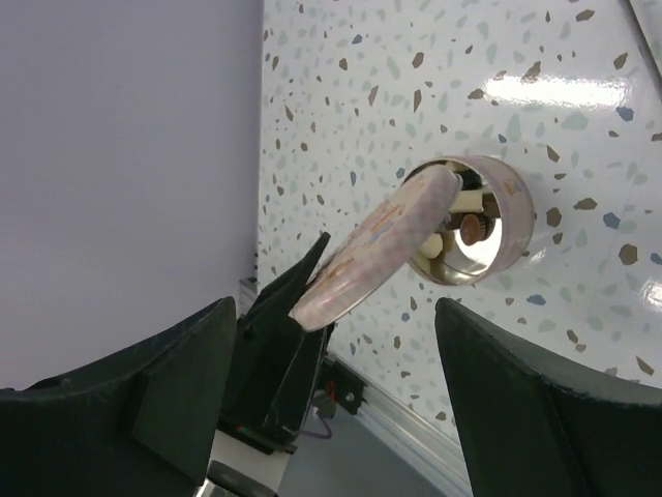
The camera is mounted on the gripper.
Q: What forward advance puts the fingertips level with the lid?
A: 0.056 m more.
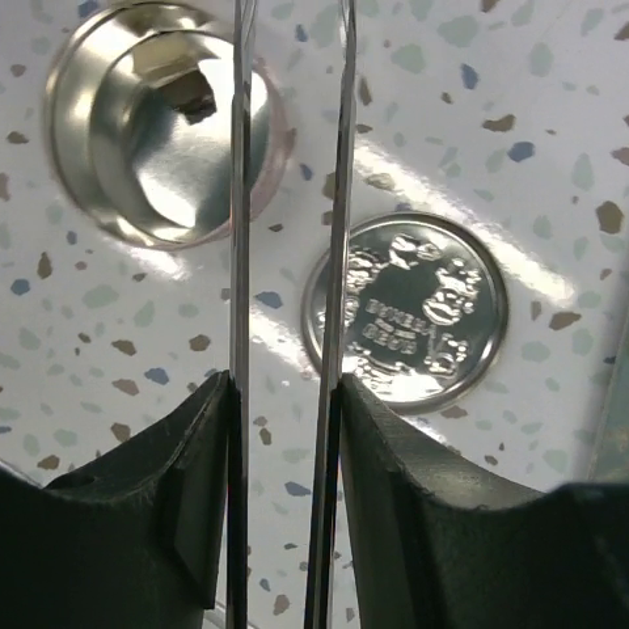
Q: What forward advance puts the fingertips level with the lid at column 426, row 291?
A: 0.156 m more.
